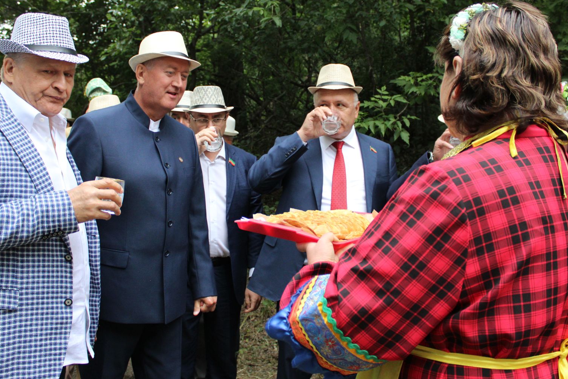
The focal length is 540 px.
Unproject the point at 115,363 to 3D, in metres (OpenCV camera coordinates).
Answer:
(-0.92, 0.94, 2.94)

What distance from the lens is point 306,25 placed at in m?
6.24

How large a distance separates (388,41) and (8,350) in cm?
609

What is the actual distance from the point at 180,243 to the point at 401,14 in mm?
3768

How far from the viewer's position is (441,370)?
1.54 meters

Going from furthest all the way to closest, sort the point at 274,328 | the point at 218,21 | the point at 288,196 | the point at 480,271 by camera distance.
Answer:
1. the point at 218,21
2. the point at 288,196
3. the point at 274,328
4. the point at 480,271

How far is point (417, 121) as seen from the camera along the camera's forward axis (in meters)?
6.61

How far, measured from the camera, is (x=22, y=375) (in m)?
2.09

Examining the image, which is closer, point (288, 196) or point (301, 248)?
point (301, 248)

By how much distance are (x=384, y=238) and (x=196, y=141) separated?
7.65 ft

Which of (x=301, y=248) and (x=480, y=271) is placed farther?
(x=301, y=248)

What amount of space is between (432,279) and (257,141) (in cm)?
678

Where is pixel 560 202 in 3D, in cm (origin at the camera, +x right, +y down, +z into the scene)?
(76, 3, 151)

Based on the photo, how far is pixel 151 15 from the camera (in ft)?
23.6

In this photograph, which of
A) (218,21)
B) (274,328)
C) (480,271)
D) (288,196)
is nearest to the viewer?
(480,271)

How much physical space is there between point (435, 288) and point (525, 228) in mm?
285

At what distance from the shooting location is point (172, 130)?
3271 mm

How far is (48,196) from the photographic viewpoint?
2062 mm

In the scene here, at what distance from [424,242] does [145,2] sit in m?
6.55

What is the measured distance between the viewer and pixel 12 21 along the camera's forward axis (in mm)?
9281

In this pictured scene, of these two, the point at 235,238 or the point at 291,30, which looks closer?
the point at 235,238

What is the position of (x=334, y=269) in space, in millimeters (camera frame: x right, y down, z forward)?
(142, 224, 1531)

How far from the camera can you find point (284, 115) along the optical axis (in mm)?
8065
